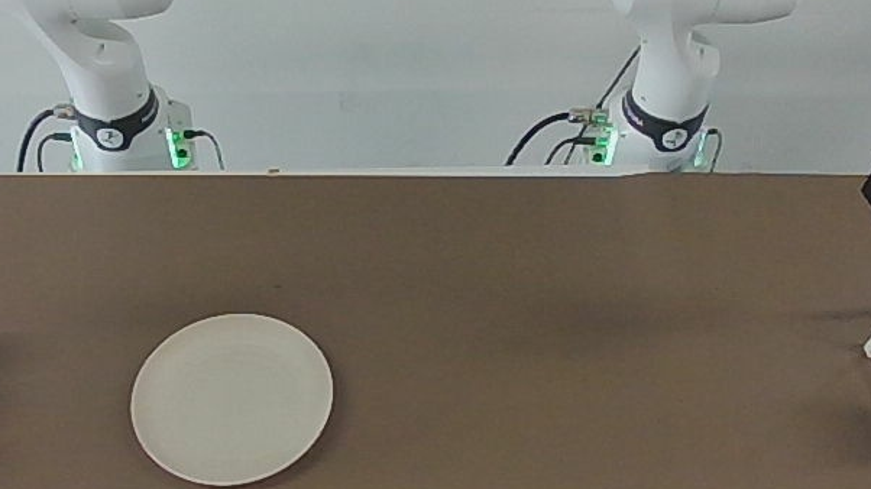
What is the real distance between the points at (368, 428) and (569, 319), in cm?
29.5
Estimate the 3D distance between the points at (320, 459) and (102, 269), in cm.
40.1
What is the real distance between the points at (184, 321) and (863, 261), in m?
0.885
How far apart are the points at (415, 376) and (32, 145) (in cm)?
80.6
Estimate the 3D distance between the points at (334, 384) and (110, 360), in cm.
27.3
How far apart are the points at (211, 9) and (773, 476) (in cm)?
133.5
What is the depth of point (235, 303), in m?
1.109
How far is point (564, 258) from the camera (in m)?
1.170
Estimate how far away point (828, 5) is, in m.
1.771
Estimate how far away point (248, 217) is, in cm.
120.0
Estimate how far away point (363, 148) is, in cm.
203.4
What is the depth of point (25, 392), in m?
1.027
